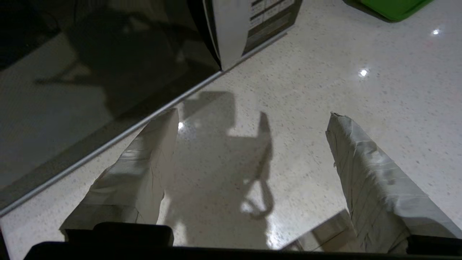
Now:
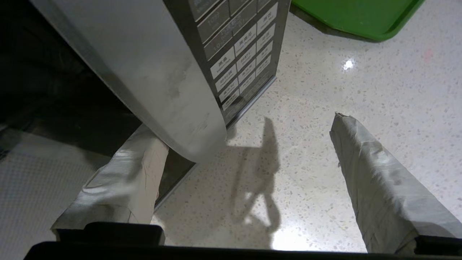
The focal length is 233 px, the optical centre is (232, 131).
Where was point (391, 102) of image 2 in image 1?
[386, 74]
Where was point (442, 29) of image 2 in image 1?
[449, 24]
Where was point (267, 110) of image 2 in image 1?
[279, 55]
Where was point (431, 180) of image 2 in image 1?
[399, 142]
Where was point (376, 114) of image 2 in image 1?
[370, 81]
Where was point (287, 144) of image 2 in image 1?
[289, 86]
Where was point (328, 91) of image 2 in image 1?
[335, 52]
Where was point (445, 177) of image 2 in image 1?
[411, 142]
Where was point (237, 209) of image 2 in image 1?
[235, 127]
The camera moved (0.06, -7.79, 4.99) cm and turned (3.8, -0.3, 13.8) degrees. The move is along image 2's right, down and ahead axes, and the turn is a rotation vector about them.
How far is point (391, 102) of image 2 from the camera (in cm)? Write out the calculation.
Same point in image 1: (386, 74)
Lens distortion: small
With the camera's turn undone = (386, 74) rotated by (-3.8, 0.3, -13.8) degrees = (369, 55)
Disparity in y = 55 - 102 = -47 px
Pixels from centre = 55 - 131 = -76 px
Depth = (focal length · move down - pixels from centre · move ahead) / disparity = (233 · (-7.79) - (-76) · 4.99) / (-47) = (-1815.07 - (-379.24)) / (-47) = -1435.83 / (-47) = 30.5 cm
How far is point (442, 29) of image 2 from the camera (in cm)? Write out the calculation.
Same point in image 1: (449, 24)
Lens distortion: small
With the camera's turn undone = (449, 24) rotated by (-3.8, 0.3, -13.8) degrees = (415, -5)
Disparity in y = -5 - 29 = -34 px
Pixels from centre = -5 - 131 = -136 px
Depth = (focal length · move down - pixels from centre · move ahead) / disparity = (233 · (-7.79) - (-136) · 4.99) / (-34) = (-1815.07 - (-678.64)) / (-34) = -1136.43 / (-34) = 33.4 cm
